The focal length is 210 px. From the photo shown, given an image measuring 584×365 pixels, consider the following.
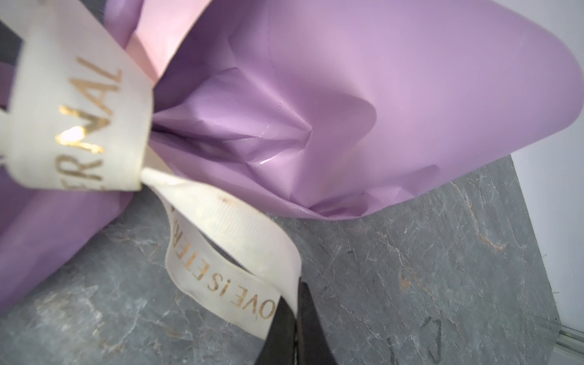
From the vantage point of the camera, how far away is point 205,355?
5.34 inches

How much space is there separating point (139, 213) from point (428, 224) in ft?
0.886

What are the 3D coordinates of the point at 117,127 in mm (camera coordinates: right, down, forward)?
(-46, -14, 55)

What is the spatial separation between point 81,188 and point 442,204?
1.007ft

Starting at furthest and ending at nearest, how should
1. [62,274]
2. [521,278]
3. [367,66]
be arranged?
[521,278] > [62,274] > [367,66]

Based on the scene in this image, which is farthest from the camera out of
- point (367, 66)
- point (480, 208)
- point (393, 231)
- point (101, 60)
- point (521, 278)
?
point (521, 278)

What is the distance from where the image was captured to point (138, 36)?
7.3cm

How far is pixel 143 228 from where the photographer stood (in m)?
0.125

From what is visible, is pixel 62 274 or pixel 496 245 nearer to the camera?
pixel 62 274

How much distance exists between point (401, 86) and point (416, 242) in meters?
0.200

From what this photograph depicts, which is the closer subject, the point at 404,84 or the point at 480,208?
the point at 404,84

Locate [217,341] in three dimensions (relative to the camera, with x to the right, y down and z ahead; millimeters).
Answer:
(-48, 96, 139)

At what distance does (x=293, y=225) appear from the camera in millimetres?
166

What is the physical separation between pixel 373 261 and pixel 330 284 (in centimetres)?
5.1

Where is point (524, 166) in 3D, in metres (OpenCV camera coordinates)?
(0.393, -0.025, 0.347)

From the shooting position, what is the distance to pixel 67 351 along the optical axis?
11.0cm

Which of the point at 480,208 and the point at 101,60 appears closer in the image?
the point at 101,60

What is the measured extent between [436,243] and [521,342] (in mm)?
243

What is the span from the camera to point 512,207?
12.86 inches

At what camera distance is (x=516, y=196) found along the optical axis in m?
0.334

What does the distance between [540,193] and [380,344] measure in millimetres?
400

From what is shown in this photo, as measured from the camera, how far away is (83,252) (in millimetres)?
114

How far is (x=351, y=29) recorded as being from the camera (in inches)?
2.98
